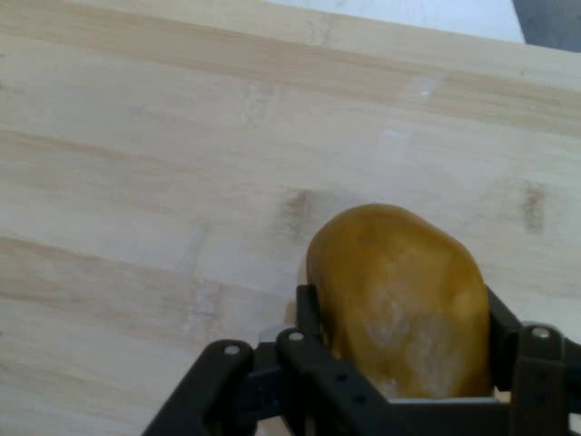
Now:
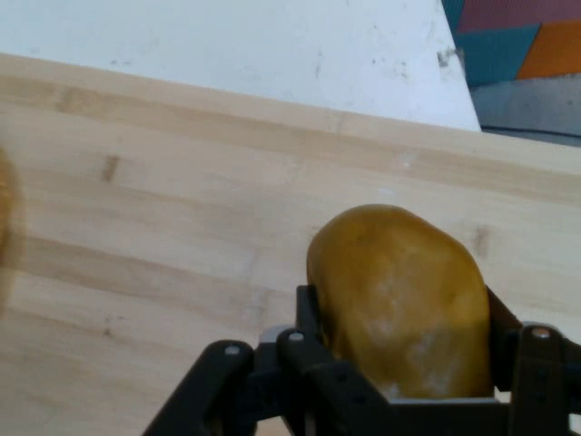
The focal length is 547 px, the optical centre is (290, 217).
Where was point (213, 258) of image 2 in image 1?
[140, 238]
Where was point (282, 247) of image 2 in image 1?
[243, 220]
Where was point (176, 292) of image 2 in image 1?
[84, 291]
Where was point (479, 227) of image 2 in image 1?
[531, 187]
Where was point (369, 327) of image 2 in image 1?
moved
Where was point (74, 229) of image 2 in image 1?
out of view
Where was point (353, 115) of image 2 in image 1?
[346, 20]
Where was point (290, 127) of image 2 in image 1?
[253, 38]
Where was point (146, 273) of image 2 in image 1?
[39, 262]
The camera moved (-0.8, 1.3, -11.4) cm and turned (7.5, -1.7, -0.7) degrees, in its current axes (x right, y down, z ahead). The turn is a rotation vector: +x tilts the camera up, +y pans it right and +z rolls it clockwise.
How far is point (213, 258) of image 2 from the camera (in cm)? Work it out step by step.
Match in image 1: (140, 238)
Lens distortion: small
Corrected for the turn = (140, 238) rotated by (-7.5, 1.7, 0.7) degrees = (155, 308)
Parallax in x = 155 - 213 = -58 px
Pixels from centre = 155 - 290 = -135 px
Depth = (focal length · move right - pixels from centre · move ahead) / parallax = (547 · (-0.8) - (-135) · (-11.4)) / (-58) = (-437.6 - 1539) / (-58) = -1976.6 / (-58) = 34.1 cm
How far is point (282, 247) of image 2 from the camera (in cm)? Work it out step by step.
Match in image 1: (243, 220)
Lens distortion: small
Corrected for the turn = (243, 220) rotated by (-7.5, 1.7, 0.7) degrees = (259, 292)
Parallax in y = 292 - 247 = 45 px
Pixels from centre = 292 - 217 = 75 px
Depth = (focal length · move down - pixels from centre · move ahead) / parallax = (547 · 1.3 - 75 · (-11.4)) / 45 = (711.1 - (-855)) / 45 = 1566.1 / 45 = 34.8 cm
